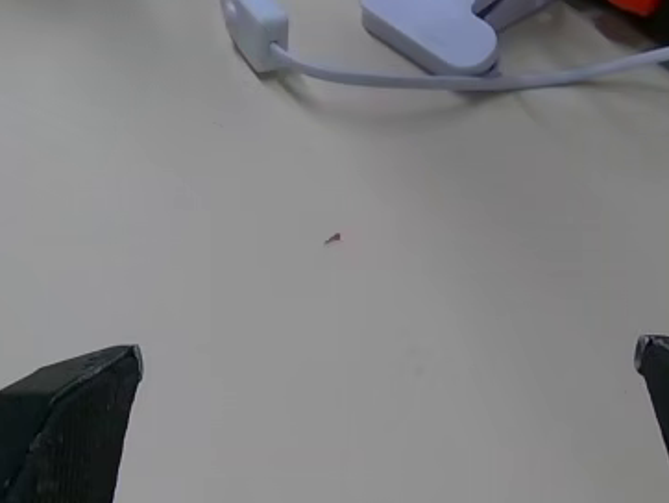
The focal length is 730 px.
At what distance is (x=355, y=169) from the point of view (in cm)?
27.6

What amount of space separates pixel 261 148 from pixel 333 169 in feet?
0.09

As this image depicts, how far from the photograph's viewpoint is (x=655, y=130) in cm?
30.6

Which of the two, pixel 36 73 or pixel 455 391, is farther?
pixel 36 73

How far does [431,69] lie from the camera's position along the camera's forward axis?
12.44 inches

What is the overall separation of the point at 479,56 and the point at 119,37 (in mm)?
152

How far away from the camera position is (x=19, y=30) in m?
0.31

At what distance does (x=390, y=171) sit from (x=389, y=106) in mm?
39

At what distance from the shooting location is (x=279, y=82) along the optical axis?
1.002ft

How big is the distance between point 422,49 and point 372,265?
0.373 feet

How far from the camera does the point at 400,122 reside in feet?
0.97

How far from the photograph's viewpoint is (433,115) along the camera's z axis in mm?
301

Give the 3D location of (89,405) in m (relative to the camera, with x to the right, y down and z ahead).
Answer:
(-0.028, 0.018, 0.081)

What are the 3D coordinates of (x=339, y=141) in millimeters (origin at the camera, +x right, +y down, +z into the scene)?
(2, -42, 285)

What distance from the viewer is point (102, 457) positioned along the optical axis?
0.09 metres

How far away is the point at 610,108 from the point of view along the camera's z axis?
0.31 metres

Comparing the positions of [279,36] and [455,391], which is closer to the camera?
[455,391]

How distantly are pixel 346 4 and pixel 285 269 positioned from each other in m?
0.16

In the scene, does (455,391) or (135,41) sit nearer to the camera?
(455,391)

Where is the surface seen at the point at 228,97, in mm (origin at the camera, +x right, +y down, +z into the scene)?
(-43, -62, 295)

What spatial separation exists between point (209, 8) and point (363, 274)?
0.532 ft
